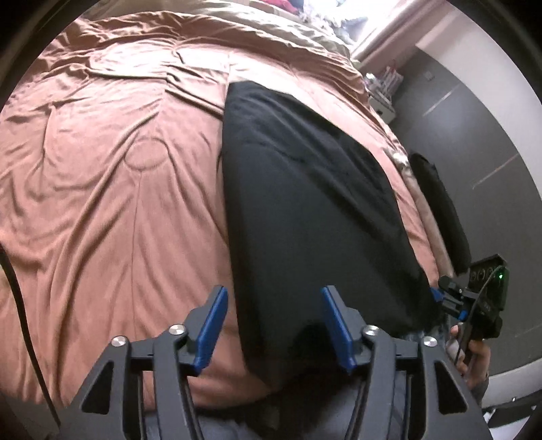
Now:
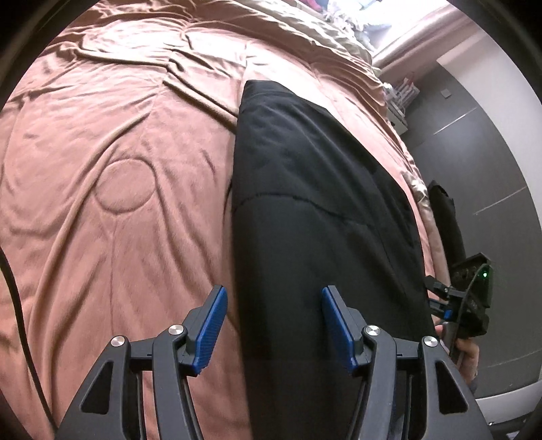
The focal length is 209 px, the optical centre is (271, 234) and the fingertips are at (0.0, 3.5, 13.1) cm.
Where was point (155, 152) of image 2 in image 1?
[166, 134]
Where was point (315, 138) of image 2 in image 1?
[288, 121]
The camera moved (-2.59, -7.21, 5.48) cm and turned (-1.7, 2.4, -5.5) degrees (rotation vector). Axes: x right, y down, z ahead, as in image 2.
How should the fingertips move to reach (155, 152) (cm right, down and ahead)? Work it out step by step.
Same point in image 1: (166, 134)
Lens distortion: too large to triangulate
Depth ≈ 15.5 cm
Right of the camera ≈ -10.3 cm
Down from the camera ≈ -7.3 cm
Offset = (right, down, depth) - fingertips = (-10.3, -7.3, 15.5) - (0.0, 3.5, 13.1) = (-10.3, -10.8, 2.4) cm
Is that point where the fingertips would close? no
